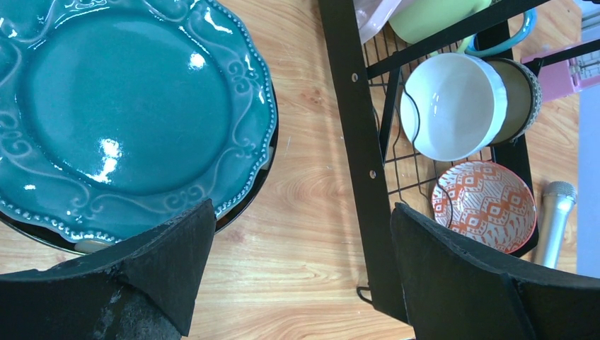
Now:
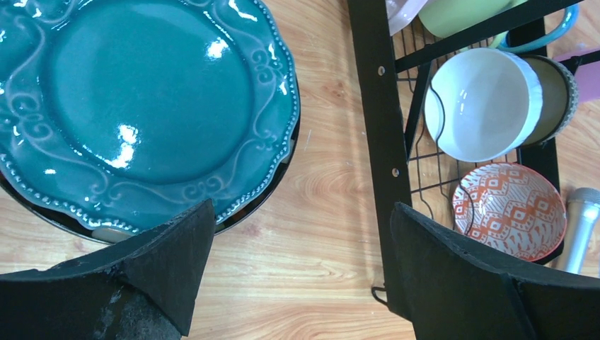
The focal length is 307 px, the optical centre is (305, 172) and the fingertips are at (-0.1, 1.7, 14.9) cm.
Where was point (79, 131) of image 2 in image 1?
[59, 146]
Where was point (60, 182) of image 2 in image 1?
[40, 197]
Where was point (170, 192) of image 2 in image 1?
[152, 202]
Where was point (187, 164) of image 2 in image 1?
[168, 175]
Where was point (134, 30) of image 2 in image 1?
[111, 46]
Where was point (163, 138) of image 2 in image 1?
[144, 150]
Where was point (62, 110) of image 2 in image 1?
[41, 127]
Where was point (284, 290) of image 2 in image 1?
[271, 293]
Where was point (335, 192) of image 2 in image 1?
[316, 196]
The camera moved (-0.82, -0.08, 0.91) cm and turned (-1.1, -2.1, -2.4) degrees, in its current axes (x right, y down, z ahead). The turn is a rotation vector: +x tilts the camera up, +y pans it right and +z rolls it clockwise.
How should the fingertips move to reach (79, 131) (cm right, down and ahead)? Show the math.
Match in image 1: (59, 146)
Lens distortion: small
Corrected for the turn = (59, 146) rotated by (1.1, 2.1, 2.4) degrees = (78, 131)
Disparity in x = 78 - 79 = -1 px, too small to triangulate
Depth by eye ≈ 19.5 cm
Right of the camera ≈ -14.6 cm
Down from the camera ≈ -2.7 cm
Offset = (right, down, depth) - fingertips = (-14.6, -2.7, 19.5) - (-0.1, 1.7, 14.9) = (-14.5, -4.4, 4.6) cm
Between the fingers? no
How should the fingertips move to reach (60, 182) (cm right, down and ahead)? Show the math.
Match in image 1: (40, 197)
Lens distortion: small
Corrected for the turn = (40, 197) rotated by (1.1, 2.1, 2.4) degrees = (59, 180)
Disparity in y = 180 - 182 = -2 px, too small to triangulate
Depth by eye ≈ 18.4 cm
Right of the camera ≈ -14.9 cm
Down from the camera ≈ 0.6 cm
Offset = (right, down, depth) - fingertips = (-14.9, 0.6, 18.4) - (-0.1, 1.7, 14.9) = (-14.8, -1.1, 3.5) cm
Between the fingers? no
